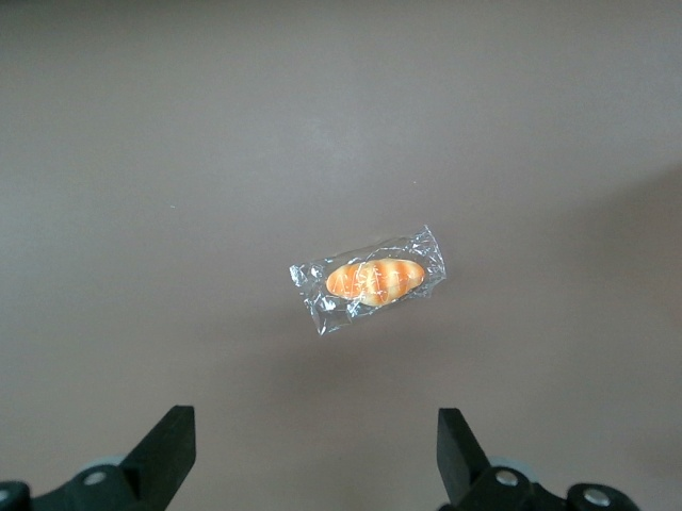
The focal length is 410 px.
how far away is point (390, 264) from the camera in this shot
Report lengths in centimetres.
~55.8 cm

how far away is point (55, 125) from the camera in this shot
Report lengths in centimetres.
~54.4 cm

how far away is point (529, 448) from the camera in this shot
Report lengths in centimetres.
~62.2 cm

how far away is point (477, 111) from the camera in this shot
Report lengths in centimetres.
~55.3 cm

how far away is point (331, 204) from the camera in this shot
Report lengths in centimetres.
~56.7 cm

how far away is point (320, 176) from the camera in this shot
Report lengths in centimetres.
~56.1 cm

